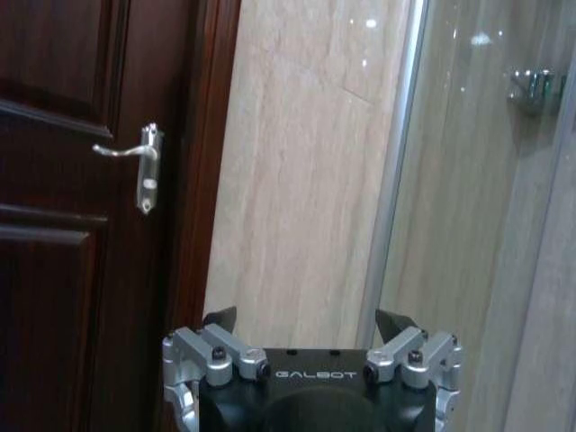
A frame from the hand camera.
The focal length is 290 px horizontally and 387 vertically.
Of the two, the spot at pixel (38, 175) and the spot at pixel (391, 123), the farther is the spot at pixel (391, 123).
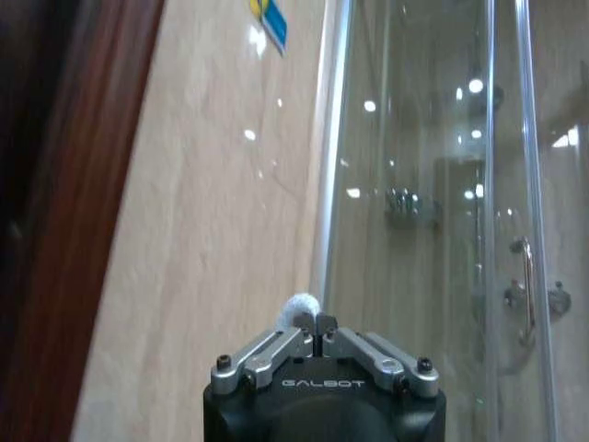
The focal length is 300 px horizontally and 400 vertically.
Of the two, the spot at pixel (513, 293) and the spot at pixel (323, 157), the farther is the spot at pixel (323, 157).
